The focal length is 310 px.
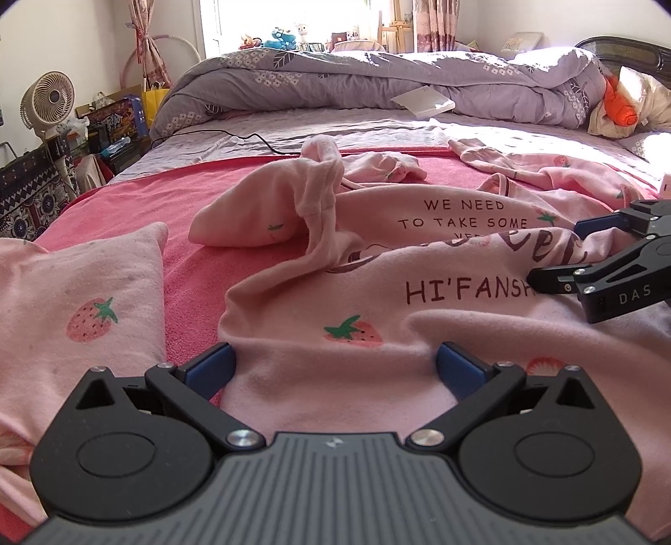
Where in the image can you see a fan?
(48, 100)

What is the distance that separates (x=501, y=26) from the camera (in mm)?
1530

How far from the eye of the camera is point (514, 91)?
799 mm

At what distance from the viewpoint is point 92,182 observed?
1199mm

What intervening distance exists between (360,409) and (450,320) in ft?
0.201

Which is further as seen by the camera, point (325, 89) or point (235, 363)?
point (325, 89)

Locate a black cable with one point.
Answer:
(235, 136)

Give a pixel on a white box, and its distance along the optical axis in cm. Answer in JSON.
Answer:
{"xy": [424, 100], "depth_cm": 77.7}

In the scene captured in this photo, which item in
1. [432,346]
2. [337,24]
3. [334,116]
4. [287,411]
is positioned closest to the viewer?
[287,411]

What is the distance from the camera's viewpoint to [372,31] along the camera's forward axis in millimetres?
1896

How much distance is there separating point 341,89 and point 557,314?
90.3 cm

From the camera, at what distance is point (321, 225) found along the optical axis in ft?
0.551

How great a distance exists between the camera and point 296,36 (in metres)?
2.336

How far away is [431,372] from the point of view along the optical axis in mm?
131

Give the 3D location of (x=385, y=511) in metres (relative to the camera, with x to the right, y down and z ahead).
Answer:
(0.008, 0.039, 0.040)

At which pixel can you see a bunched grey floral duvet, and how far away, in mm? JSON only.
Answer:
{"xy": [377, 79], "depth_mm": 832}

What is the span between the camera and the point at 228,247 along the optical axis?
227 millimetres

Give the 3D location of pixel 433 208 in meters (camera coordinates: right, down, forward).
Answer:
(0.072, -0.049, 0.227)

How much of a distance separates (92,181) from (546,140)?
1.915 meters

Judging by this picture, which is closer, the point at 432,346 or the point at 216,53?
the point at 432,346

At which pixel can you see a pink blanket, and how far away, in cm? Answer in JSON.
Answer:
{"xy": [125, 209], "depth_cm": 34.8}

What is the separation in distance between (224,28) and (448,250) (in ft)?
10.753
